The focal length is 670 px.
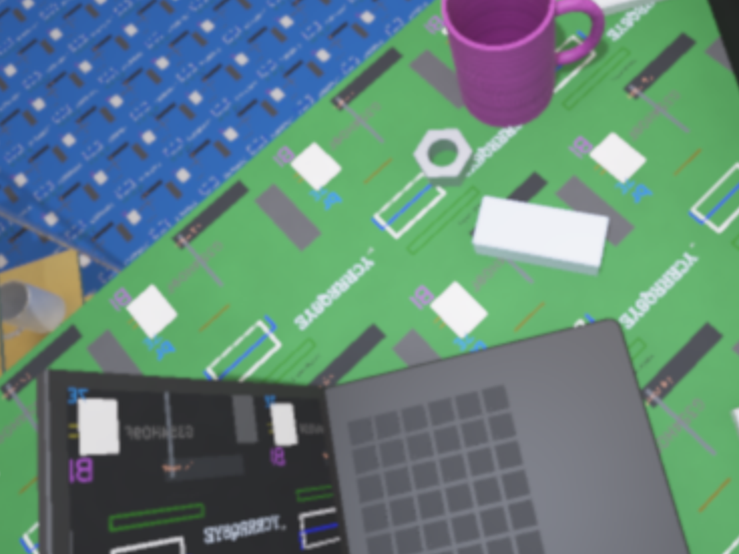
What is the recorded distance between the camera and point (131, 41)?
1.873 metres

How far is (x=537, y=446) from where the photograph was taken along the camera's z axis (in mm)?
432

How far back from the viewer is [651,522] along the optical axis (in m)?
0.401

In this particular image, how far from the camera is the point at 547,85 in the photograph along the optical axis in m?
0.486

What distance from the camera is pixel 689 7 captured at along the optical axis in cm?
50.8

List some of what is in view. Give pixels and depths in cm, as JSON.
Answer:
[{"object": "nut", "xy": [440, 145], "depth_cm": 51.7}]

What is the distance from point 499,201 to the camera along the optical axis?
1.557 feet

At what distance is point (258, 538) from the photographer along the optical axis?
15.29 inches

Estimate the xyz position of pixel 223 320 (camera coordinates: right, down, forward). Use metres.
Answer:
(-0.107, 0.032, 0.531)

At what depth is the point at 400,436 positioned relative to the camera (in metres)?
0.458
